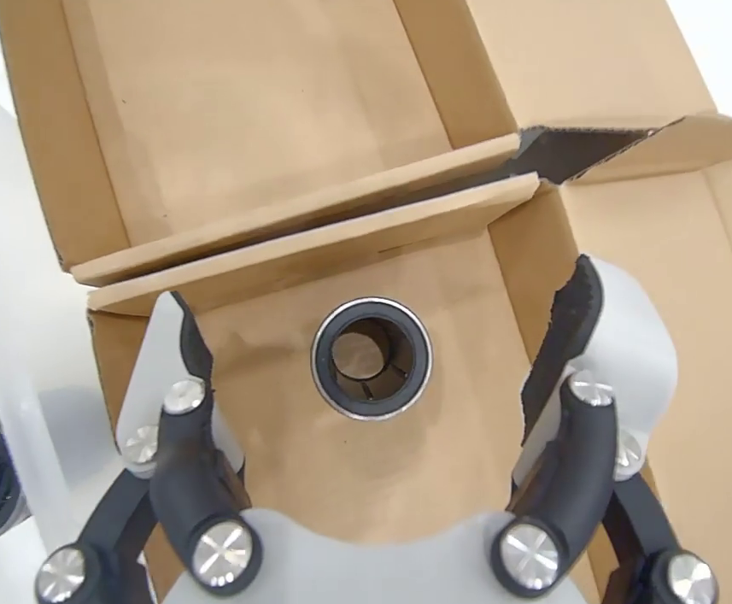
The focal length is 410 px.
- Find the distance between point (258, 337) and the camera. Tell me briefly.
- The range from the camera to point (258, 337) is 0.241 m.
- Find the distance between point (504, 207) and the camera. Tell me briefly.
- The range from the camera to point (504, 207) is 0.205 m.
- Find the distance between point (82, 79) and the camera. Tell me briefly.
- The range from the camera to point (82, 79) is 0.240 m.
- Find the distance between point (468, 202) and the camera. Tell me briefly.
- The range from the camera to point (468, 202) is 0.187 m.
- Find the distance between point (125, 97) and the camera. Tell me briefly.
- The range from the camera to point (125, 97) is 0.242 m.
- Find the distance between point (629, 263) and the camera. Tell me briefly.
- The range from the camera to point (629, 263) is 0.207 m.
